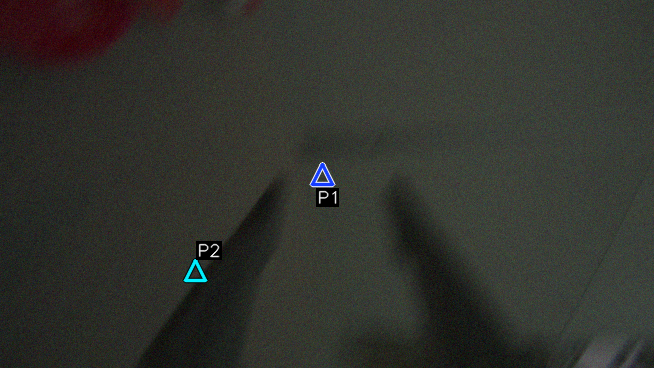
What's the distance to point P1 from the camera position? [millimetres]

764mm

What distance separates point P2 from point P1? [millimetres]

594mm

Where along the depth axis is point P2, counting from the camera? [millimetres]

181mm

